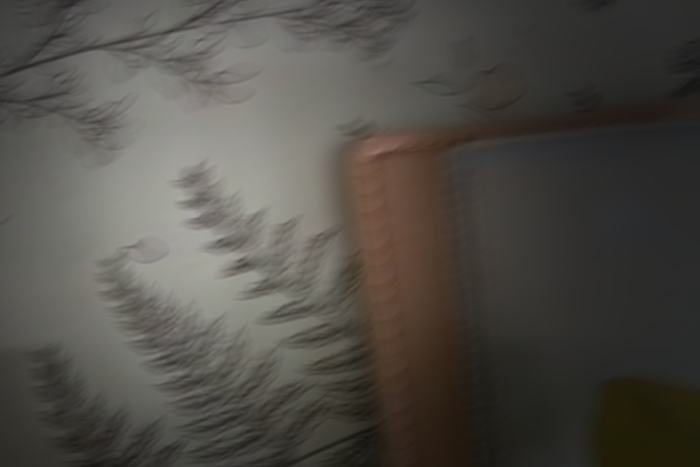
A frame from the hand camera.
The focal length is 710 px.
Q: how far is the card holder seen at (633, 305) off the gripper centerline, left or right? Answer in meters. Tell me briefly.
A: Close to 0.062 meters to the right.
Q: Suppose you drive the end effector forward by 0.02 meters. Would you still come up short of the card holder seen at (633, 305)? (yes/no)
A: Yes
